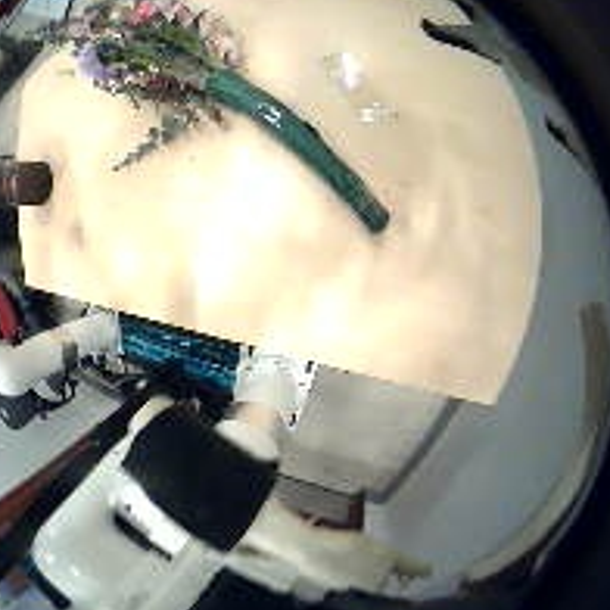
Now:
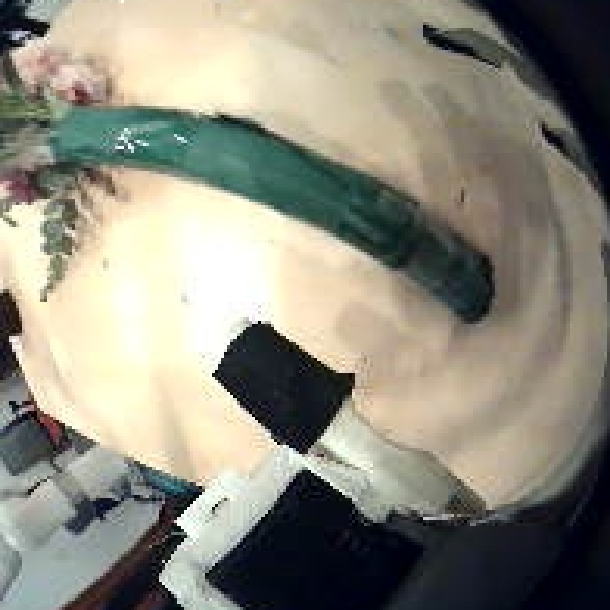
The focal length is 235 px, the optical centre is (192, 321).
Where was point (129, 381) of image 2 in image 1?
[172, 239]
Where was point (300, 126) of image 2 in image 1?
[329, 137]
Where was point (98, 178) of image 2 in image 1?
[207, 107]
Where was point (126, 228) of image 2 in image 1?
[218, 143]
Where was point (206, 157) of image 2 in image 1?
[292, 133]
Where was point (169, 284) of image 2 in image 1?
[235, 181]
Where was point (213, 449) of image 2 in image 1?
[221, 292]
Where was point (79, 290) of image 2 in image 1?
[153, 170]
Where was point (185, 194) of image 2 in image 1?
[264, 141]
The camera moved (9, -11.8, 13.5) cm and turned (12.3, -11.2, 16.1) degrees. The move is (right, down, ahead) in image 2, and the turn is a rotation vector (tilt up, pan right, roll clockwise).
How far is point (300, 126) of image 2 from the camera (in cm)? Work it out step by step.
Match in image 1: (329, 137)
Lens distortion: too large to triangulate
Depth ~ 9.6 cm
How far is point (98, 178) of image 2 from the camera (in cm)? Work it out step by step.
Match in image 1: (207, 107)
Lens distortion: too large to triangulate
Depth ~ 19.3 cm
